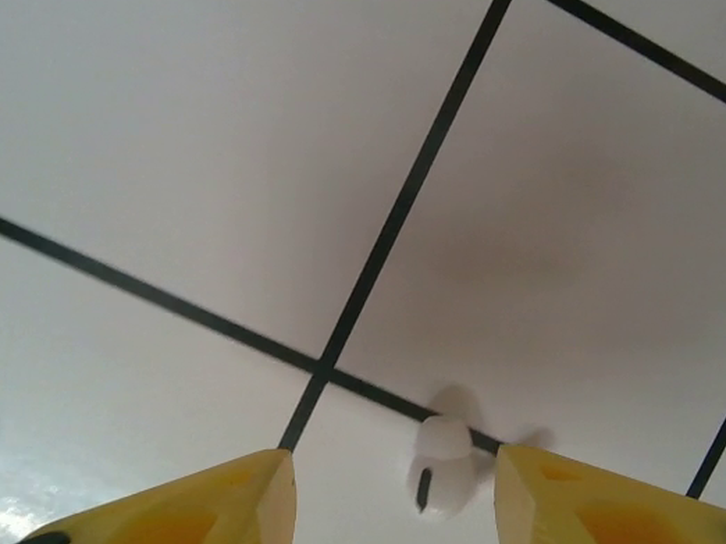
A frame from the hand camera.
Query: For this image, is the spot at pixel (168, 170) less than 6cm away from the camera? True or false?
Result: false
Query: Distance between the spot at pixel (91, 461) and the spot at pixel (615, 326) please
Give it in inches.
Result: 5.0in
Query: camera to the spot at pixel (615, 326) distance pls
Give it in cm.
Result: 13.1cm
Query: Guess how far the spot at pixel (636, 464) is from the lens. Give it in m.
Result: 0.134m
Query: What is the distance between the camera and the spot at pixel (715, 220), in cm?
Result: 12.9cm
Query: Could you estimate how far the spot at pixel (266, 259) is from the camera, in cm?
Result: 12.4cm
